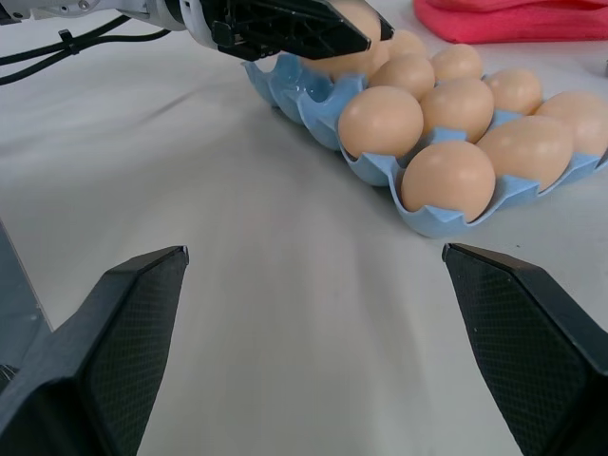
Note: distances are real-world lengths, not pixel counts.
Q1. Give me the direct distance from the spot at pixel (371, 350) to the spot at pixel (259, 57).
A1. 18.8cm

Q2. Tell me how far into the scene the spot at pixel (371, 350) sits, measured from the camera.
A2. 14.3cm

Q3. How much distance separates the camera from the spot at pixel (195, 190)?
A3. 22.2cm

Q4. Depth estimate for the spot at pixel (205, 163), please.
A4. 24.5cm

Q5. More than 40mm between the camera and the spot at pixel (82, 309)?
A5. Yes

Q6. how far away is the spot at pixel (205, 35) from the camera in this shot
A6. 22.7cm

